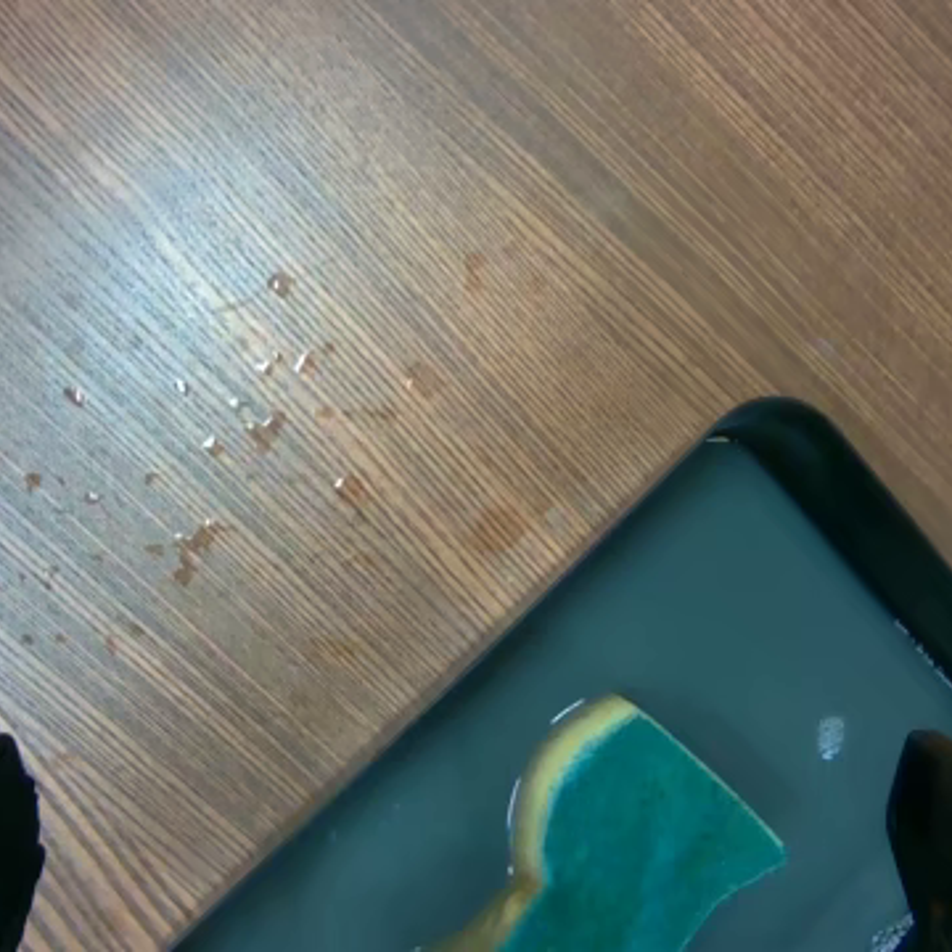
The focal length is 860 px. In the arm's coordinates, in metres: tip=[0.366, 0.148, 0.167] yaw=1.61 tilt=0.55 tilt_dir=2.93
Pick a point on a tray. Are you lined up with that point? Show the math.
Tray: pixel (765, 609)
Where the gripper would land: (375, 629)
Gap right in the image ≈ 0.130 m
Gap up in the image ≈ 0.006 m
Image right, in the arm's axes = (cos(yaw), sin(yaw)) = (cos(1.61), sin(1.61)) = (-0.039, 0.999)
Image up, in the arm's axes = (-sin(yaw), cos(yaw)) = (-0.999, -0.039)
Move = gap right · image right + gap up · image up = 0.130 · (-0.039, 0.999) + 0.006 · (-0.999, -0.039) = (-0.011, 0.130) m
Target = tip + move = (0.366, 0.148) + (-0.011, 0.130) = (0.355, 0.278) m
Distance to move = √((-0.011)² + 0.130²) = 0.130 m
Lined up (within 0.02 m)? 0.130 ≥ 0.02, so no
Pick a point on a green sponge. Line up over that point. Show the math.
Green sponge: pixel (641, 844)
Where the gripper would land: (375, 629)
Gap right in the image ≈ 0.076 m
Gap up in the image ≈ -0.059 m
Image right, in the arm's axes = (cos(yaw), sin(yaw)) = (cos(1.61), sin(1.61)) = (-0.039, 0.999)
Image up, in the arm's axes = (-sin(yaw), cos(yaw)) = (-0.999, -0.039)
Move = gap right · image right + gap up · image up = 0.076 · (-0.039, 0.999) + (-0.059) · (-0.999, -0.039) = (0.056, 0.078) m
Target = tip + move = (0.366, 0.148) + (0.056, 0.078) = (0.422, 0.226) m
Distance to move = √(0.056² + 0.078²) = 0.096 m
Already lined up (within 0.02 m)? 0.096 ≥ 0.02, so no
